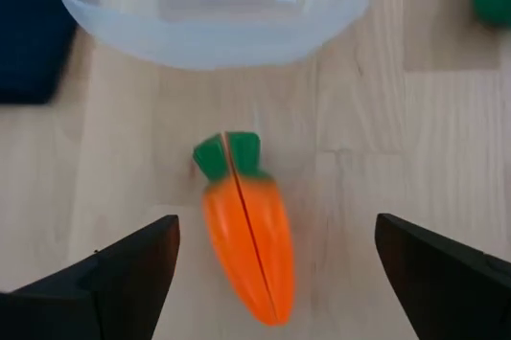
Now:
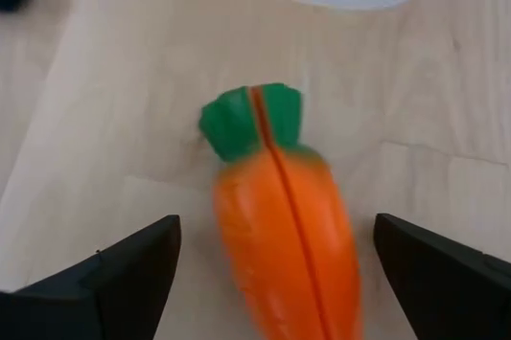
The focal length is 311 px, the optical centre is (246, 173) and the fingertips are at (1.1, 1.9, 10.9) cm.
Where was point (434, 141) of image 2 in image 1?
[352, 144]
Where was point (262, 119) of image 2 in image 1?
[229, 156]
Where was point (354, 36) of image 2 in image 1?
[287, 78]
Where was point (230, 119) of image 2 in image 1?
[210, 157]
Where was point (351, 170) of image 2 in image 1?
[297, 175]
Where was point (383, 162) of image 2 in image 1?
[318, 166]
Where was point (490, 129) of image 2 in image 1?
[390, 130]
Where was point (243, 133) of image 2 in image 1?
[219, 166]
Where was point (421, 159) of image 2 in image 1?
[345, 160]
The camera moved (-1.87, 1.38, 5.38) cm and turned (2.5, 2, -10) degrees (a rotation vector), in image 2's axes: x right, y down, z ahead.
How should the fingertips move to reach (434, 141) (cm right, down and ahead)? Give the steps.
Same point in image 1: (352, 144)
Lens distortion: small
Without the rotation = (352, 144) rotated by (-2.5, -2, 10) degrees = (342, 175)
Parallax in x = 342 - 434 = -92 px
Pixels from centre = 342 - 246 = 96 px
Depth = (focal length × move right - pixels from centre × move ahead) / parallax = (311 × (-1.87) - 96 × 5.38) / (-92) = (-581.57 - 516.48) / (-92) = -1098.05 / (-92) = 11.9 cm
Right of the camera = (x - centre x) × depth / focal length = (434 - 246) × 11.9 / 311 = 7.2 cm
Down from the camera = (y - centre y) × depth / focal length = (141 - 173) × 11.9 / 311 = -1.2 cm
From the fingertips = (right, down, depth) - fingertips = (7.2, -1.2, 11.9) - (1.1, 1.9, 10.9) = (6.1, -3.1, 1.0) cm
Between the fingers? no
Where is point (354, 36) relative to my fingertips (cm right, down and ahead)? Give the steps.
Same point in image 1: (287, 78)
Lens distortion: small
Without the rotation = (287, 78) rotated by (-2.5, -2, 10) degrees = (290, 100)
Parallax in x = 290 - 354 = -64 px
Pixels from centre = 290 - 246 = 44 px
Depth = (focal length × move right - pixels from centre × move ahead) / parallax = (311 × (-1.87) - 44 × 5.38) / (-64) = (-581.57 - 236.72) / (-64) = -818.29 / (-64) = 12.8 cm
Right of the camera = (x - centre x) × depth / focal length = (354 - 246) × 12.8 / 311 = 4.4 cm
Down from the camera = (y - centre y) × depth / focal length = (36 - 173) × 12.8 / 311 = -5.6 cm
From the fingertips = (right, down, depth) - fingertips = (4.4, -5.6, 12.8) - (1.1, 1.9, 10.9) = (3.3, -7.5, 1.9) cm
Between the fingers? no
